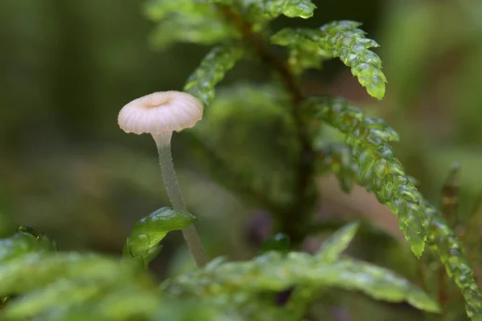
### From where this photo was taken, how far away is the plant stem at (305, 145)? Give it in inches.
The camera is 3.2 inches from the plant stem at (305, 145).

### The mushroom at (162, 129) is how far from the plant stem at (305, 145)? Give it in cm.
About 2.7 centimetres, straight-line.

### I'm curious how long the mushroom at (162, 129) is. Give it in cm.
1.4 centimetres end to end.

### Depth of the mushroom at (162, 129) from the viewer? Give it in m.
Roughly 0.058 metres from the viewpoint.

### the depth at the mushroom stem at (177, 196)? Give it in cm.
About 6.5 centimetres.

